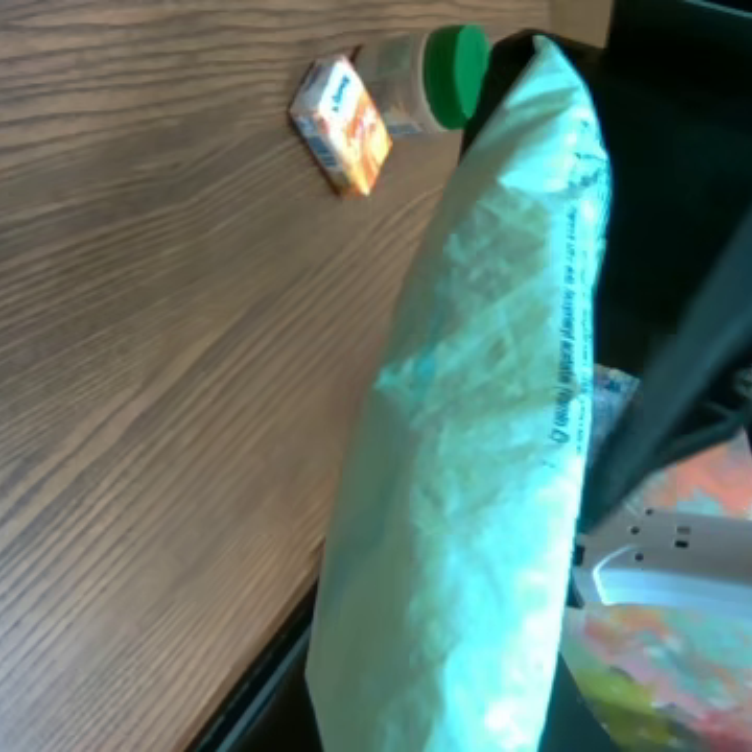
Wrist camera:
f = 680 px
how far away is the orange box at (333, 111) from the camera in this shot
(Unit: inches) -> 16.4 inches
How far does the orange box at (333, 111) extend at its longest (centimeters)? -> 7.9 centimeters
